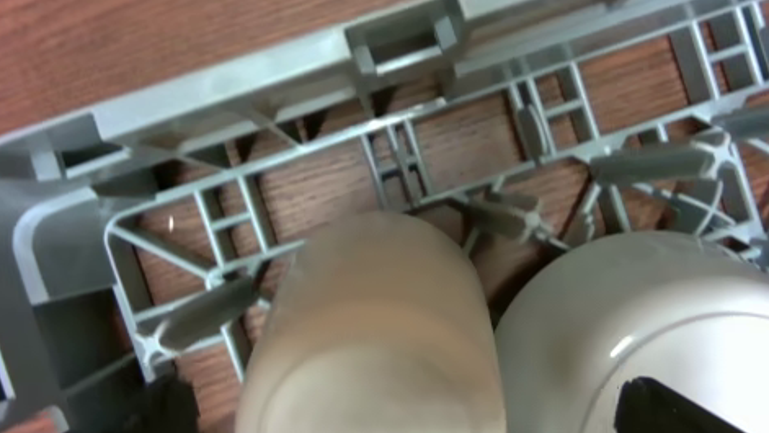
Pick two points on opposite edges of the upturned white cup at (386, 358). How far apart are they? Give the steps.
True size ≈ 5.3 cm
Edges: (250, 358), (497, 358)
Size in the image = 497 − 250 = 247 px
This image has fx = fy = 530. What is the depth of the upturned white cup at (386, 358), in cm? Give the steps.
Depth = focal length × true size / size in the image = 530 × 5.3 / 247 = 11.4 cm
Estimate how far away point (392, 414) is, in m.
0.108
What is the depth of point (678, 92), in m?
0.230
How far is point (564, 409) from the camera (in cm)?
13.9
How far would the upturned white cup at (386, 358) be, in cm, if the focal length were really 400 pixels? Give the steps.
Depth = focal length × true size / size in the image = 400 × 5.3 / 247 = 8.6 cm
